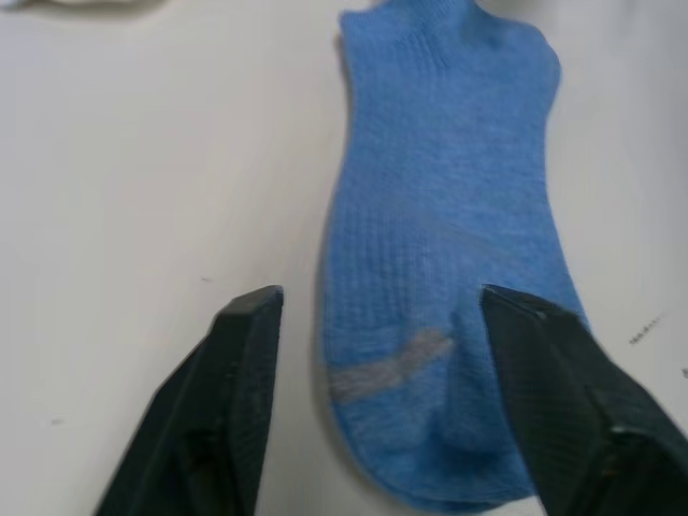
camera depth of the point at (370, 381): 105 millimetres
range offset the point at (303, 248) behind the point at (640, 407): 79 millimetres
measured depth of the point at (569, 282): 133 millimetres
the point at (332, 386) depth estimate: 108 millimetres
depth order the point at (417, 102) vs the point at (280, 225) - farther: The point at (417, 102)
